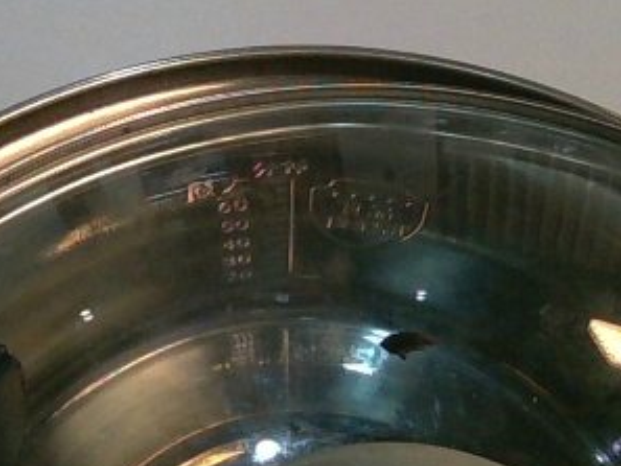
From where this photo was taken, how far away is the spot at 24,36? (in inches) ~14.8 in
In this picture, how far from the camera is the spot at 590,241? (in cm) ~17.5 cm
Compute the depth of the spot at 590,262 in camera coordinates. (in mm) ~176 mm
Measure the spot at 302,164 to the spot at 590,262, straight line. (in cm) ~6.4 cm
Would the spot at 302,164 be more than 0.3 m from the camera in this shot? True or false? false
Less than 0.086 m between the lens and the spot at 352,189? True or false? false
